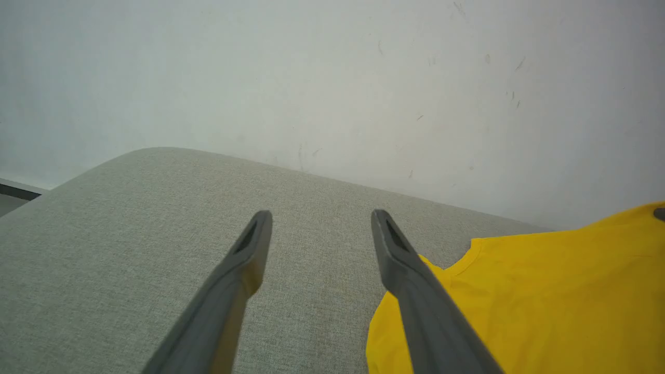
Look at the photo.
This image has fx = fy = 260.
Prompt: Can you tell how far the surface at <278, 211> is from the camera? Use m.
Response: 0.329 m.

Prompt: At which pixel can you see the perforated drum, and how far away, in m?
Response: I can't spot any perforated drum.

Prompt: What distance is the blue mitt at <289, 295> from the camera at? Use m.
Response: This photo doesn't show any blue mitt.

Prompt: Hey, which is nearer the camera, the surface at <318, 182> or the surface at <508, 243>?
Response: The surface at <508, 243>.

